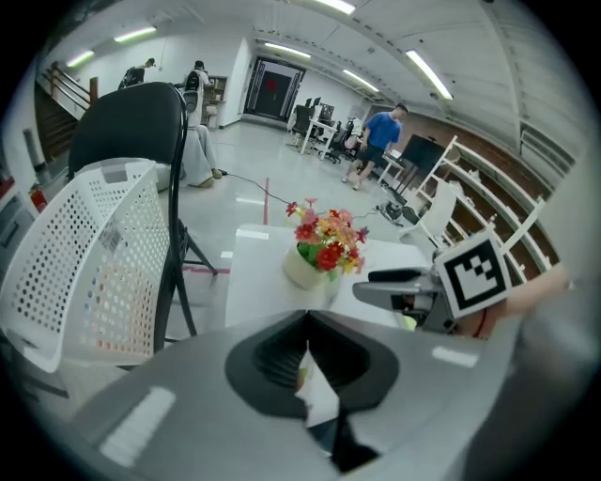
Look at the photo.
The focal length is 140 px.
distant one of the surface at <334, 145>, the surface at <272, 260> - The surface at <334, 145>.
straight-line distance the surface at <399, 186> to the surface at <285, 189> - 348.4 cm.
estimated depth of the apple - No apple in this image.
